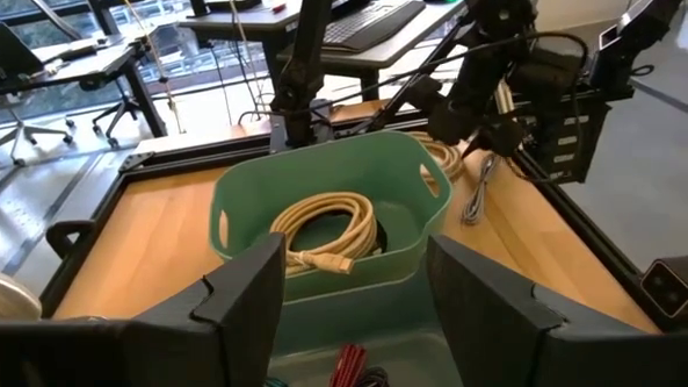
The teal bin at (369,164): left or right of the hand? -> right
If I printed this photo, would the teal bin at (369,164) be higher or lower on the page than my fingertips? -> higher
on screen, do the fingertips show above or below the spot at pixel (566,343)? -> above
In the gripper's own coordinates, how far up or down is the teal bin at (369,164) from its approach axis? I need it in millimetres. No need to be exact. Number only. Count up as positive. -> -99
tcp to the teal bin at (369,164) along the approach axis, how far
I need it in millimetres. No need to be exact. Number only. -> 409
